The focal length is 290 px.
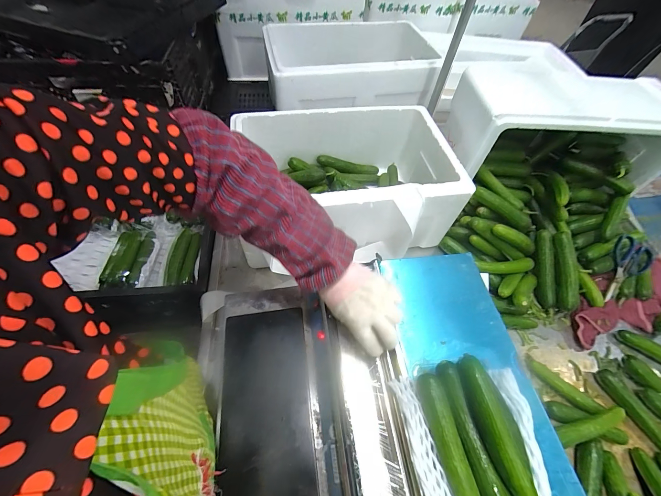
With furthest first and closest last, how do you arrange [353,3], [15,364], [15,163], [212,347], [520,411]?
[353,3] → [212,347] → [520,411] → [15,163] → [15,364]

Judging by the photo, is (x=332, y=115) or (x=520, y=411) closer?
(x=520, y=411)

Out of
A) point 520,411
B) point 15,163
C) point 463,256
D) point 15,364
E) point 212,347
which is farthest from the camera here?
point 212,347

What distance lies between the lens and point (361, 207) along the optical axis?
1.746ft

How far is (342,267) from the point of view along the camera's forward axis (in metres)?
0.366

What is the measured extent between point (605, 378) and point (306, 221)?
2.107 feet

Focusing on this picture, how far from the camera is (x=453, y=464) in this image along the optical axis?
303 millimetres

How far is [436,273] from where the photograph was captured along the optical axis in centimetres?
48.0

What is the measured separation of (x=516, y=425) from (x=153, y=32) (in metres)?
1.002

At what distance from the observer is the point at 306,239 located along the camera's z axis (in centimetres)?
35.0

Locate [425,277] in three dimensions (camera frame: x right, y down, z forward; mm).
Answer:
(157, 49, 475)

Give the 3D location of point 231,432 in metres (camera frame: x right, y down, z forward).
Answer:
(-0.129, 0.241, 0.377)

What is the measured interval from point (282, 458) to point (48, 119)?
1.344 feet

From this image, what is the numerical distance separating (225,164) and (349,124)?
19.37 inches

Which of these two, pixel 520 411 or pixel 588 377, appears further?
pixel 588 377

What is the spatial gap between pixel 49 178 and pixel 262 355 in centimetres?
34.2

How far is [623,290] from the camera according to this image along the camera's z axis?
625 millimetres

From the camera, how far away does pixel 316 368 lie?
1.439ft

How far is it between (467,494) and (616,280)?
24.17 inches

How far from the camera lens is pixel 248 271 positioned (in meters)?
0.648

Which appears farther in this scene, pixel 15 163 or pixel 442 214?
pixel 442 214

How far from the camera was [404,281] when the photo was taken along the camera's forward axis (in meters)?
0.469

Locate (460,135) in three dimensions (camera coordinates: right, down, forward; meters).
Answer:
(0.298, -0.258, 0.661)
